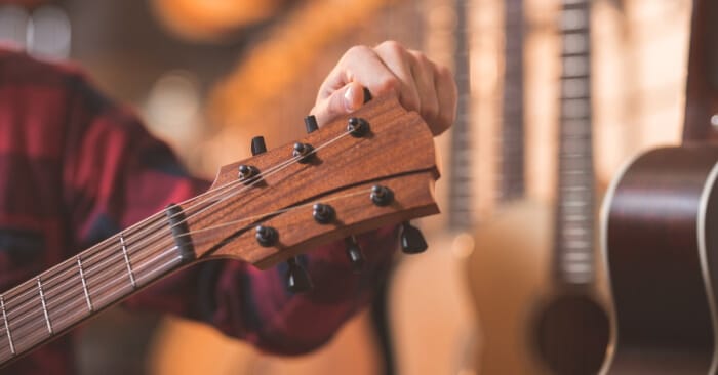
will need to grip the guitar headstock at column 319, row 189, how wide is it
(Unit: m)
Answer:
0.073
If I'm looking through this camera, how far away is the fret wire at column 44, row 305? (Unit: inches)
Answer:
41.8
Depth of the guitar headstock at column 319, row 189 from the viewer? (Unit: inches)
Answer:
37.9
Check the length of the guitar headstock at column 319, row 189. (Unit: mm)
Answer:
179
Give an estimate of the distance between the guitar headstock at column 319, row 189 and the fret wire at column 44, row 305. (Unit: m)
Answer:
0.253
